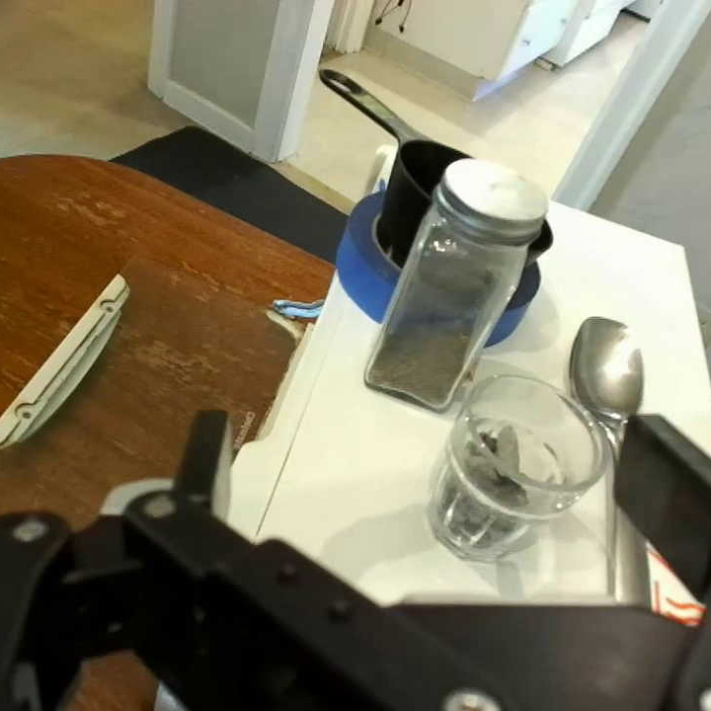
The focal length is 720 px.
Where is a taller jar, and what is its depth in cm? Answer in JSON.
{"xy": [484, 218], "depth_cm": 26.6}
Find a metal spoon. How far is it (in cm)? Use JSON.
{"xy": [607, 363], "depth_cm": 35.8}
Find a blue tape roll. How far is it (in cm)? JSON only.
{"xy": [365, 268], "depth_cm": 36.7}
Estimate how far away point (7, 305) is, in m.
0.60
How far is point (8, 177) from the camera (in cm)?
72.4
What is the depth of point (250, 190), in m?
2.26
